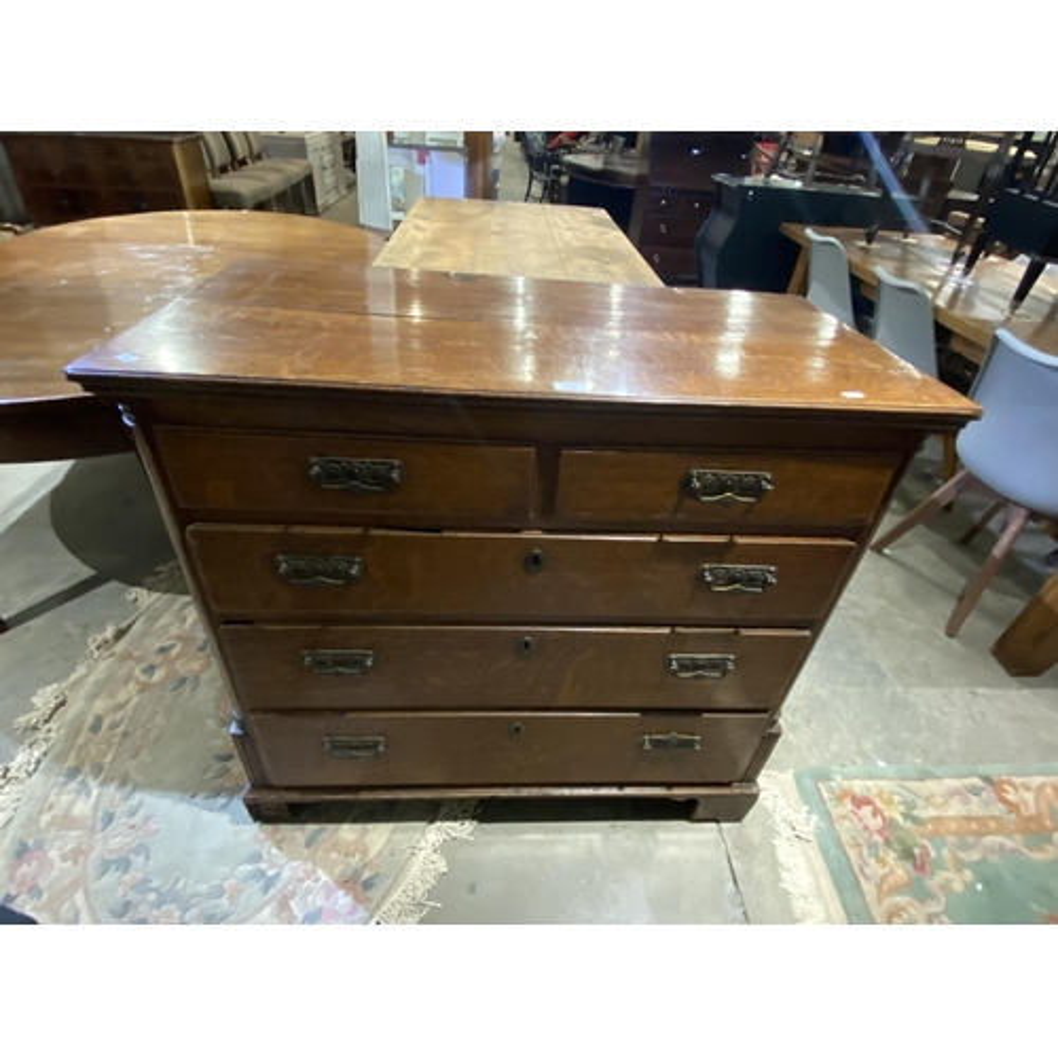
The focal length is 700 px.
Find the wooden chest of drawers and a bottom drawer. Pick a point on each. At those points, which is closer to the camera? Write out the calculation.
Wooden chest of drawers: at (508, 523), depth ≈ 92.1 cm
Bottom drawer: at (506, 748), depth ≈ 118.8 cm
Depths: 92.1 < 118.8
Closer to the camera: wooden chest of drawers
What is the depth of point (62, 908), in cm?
115.2
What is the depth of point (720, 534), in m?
0.948
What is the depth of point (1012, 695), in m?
1.668
